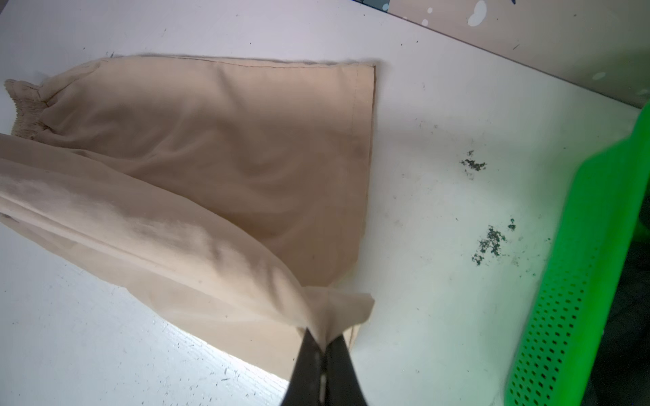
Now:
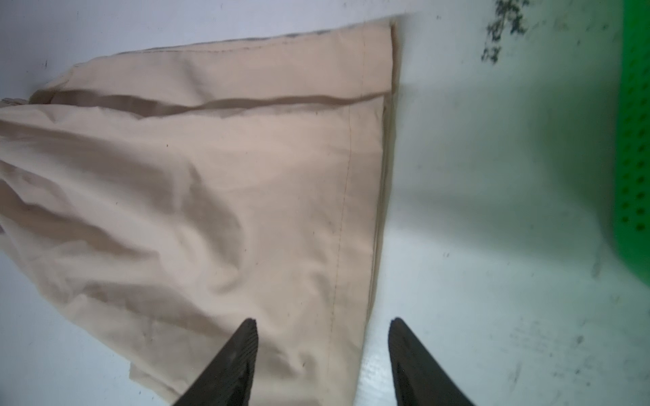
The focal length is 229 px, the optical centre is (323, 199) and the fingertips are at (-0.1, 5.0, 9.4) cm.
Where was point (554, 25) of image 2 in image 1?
[512, 260]
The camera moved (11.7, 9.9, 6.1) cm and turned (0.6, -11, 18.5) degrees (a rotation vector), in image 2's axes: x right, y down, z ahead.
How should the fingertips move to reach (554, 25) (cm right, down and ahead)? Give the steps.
Match in image 1: (512, 260)
Lens distortion: small, but non-square pixels can throw off triangulation
Depth by eye ≈ 15.4 cm
Right of the camera ≈ 15.6 cm
Down from the camera ≈ -11.0 cm
Offset = (right, down, depth) - fingertips = (15.6, -11.0, 15.4) - (-0.1, 5.0, 9.4) = (15.7, -16.0, 6.0) cm
Is that point where the fingertips would close? no
